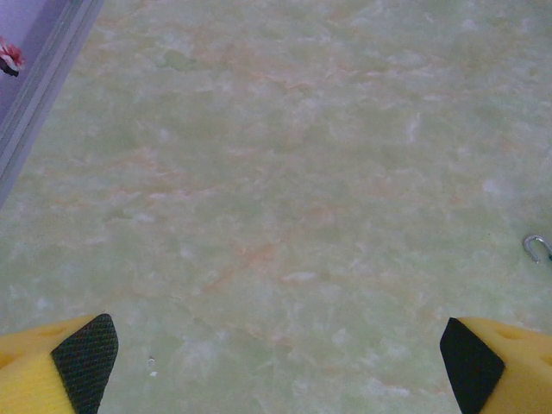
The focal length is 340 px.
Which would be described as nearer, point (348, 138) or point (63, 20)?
point (348, 138)

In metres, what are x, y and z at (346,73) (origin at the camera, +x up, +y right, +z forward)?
(0.154, 0.081, 0.391)

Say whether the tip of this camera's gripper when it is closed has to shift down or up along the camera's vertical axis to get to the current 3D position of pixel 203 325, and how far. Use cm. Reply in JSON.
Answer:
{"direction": "down", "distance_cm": 7.4}

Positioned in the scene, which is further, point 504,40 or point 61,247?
point 504,40

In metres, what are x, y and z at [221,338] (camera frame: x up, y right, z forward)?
(-0.114, -0.047, 0.292)

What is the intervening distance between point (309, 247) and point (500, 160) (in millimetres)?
227

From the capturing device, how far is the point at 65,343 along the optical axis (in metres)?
0.076

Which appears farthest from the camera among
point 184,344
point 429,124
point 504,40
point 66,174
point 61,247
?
point 504,40

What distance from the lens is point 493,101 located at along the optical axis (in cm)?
38.1

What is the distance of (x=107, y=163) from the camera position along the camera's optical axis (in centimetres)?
34.7

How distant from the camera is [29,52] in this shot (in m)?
0.425

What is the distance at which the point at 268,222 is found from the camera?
12.93 inches

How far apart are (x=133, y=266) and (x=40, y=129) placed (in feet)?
0.625

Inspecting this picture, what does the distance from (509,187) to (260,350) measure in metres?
0.295

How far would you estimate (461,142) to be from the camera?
1.187 ft

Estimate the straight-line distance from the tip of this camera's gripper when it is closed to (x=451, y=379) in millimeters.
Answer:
53

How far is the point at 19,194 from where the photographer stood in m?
0.334

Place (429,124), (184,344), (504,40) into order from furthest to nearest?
(504,40) > (429,124) > (184,344)

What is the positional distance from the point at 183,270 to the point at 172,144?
13.4 centimetres

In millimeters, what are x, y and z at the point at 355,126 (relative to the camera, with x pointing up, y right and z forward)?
(87, 86, 367)

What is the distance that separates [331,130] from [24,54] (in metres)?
0.396

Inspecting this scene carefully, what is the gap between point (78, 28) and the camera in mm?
420

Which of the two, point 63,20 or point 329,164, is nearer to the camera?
point 329,164

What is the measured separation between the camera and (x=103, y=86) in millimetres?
380

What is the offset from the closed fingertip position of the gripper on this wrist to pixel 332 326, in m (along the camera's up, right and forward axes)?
(-0.075, 0.048, 0.201)

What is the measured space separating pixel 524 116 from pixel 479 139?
0.216ft

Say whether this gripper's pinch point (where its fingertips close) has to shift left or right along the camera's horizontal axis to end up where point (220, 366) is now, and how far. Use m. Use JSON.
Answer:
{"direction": "left", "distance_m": 0.048}
